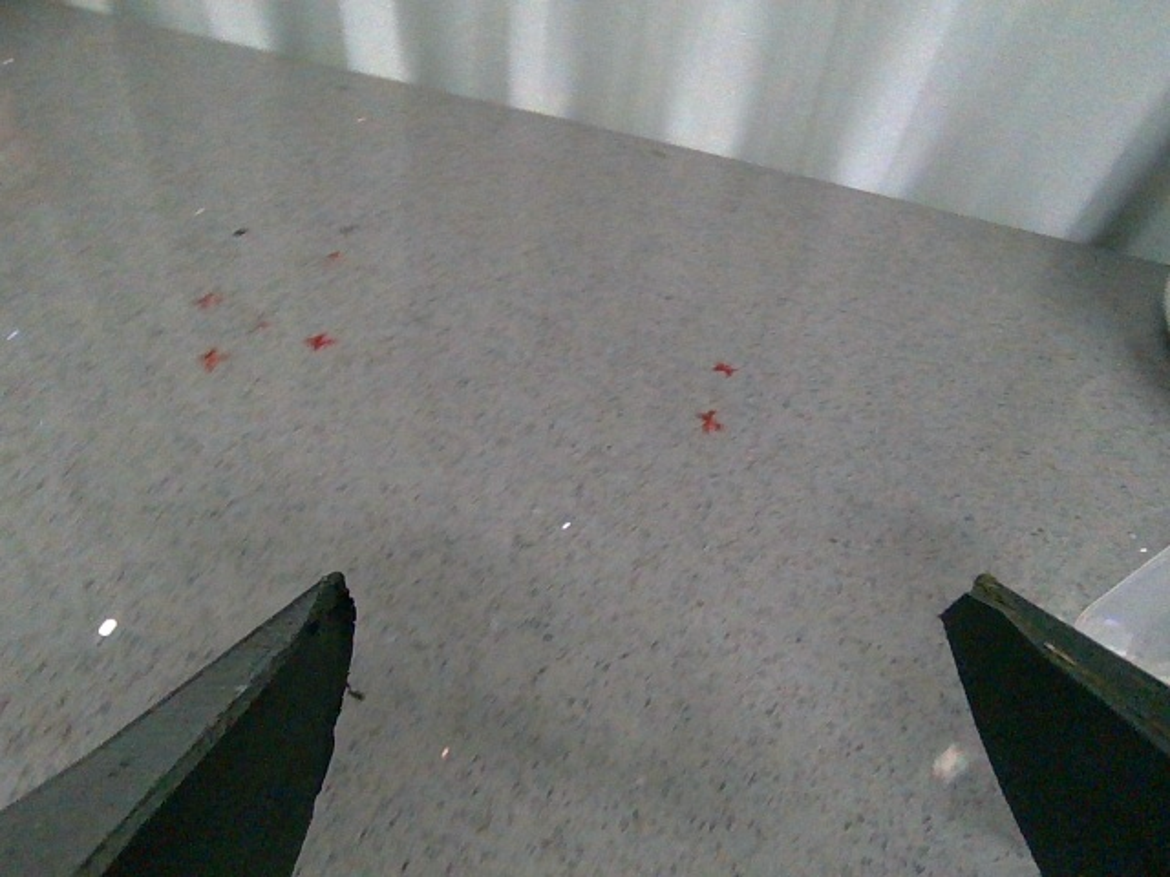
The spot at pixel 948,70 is 10.2cm above the table.
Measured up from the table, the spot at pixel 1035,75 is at 11.0cm.
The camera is 24.4cm above the table.
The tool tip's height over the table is 15.9cm.
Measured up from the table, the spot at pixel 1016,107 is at 8.8cm.
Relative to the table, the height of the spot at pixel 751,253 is 0.0cm.
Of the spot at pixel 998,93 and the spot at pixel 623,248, the spot at pixel 998,93 is higher.
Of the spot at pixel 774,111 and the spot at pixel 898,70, the spot at pixel 898,70 is higher.
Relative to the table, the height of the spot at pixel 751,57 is 8.2cm.
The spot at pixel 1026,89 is 10.1cm above the table.
